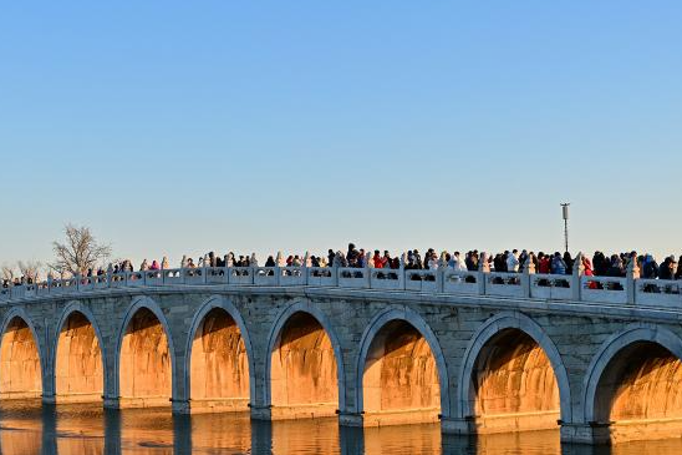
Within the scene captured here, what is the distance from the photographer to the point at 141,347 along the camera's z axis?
42540 millimetres

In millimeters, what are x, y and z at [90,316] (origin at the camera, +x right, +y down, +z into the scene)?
(-9504, 3344, 44065)

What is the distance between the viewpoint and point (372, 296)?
30140mm

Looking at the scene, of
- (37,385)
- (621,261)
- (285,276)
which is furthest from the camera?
(37,385)

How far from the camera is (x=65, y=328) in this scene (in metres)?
46.4

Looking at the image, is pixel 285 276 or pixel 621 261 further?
pixel 285 276

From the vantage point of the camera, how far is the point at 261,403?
34445 millimetres

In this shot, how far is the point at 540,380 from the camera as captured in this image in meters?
29.9

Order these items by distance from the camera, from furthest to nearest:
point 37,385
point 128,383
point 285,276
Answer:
point 37,385 > point 128,383 > point 285,276

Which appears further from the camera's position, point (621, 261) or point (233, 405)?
point (233, 405)

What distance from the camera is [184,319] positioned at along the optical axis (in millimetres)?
38140

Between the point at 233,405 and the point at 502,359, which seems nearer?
the point at 502,359

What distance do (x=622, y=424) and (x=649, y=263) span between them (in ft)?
11.8

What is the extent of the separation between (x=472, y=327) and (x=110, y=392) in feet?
62.0

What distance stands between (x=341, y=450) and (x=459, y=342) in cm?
390

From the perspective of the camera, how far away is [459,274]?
2796 cm

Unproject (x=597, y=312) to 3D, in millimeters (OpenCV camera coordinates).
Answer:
(5300, 1757, 24466)

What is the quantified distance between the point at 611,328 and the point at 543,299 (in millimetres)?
1791

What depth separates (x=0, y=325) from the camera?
51650mm

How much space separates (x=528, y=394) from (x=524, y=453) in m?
4.63

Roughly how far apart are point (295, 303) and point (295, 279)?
0.67 meters

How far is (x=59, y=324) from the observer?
152 ft

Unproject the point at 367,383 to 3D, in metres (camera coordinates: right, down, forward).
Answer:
(0.71, 4.13, 31.08)
